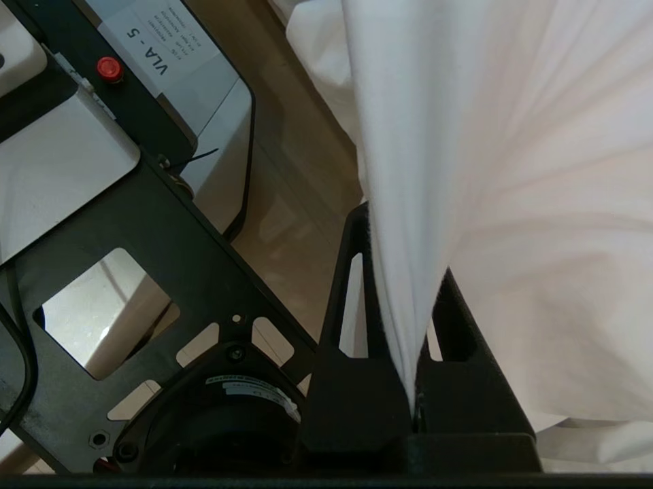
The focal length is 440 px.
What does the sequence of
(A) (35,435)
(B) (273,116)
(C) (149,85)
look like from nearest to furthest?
(A) (35,435), (C) (149,85), (B) (273,116)

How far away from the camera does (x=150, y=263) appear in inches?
10.53

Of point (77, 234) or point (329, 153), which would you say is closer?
point (77, 234)

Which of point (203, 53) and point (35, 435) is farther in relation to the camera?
point (203, 53)

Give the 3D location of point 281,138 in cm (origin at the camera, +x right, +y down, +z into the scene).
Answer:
(-8.3, -20.0, 83.3)

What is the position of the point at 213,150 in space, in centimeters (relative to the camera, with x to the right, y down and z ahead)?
(-15.4, -12.9, 61.0)

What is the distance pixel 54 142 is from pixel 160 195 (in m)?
0.064

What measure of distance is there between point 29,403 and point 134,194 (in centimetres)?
12.9

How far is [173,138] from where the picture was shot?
59.1 centimetres

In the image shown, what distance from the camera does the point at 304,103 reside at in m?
0.832

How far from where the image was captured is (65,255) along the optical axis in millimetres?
261

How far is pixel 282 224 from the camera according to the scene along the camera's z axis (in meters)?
0.838

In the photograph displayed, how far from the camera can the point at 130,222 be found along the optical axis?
0.265 metres

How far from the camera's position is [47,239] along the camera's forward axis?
260 millimetres

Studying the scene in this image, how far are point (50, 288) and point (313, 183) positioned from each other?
0.611 meters

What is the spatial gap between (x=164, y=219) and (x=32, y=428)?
0.442ft

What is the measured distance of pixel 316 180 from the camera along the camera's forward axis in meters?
0.838

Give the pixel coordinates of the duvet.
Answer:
(600, 169)
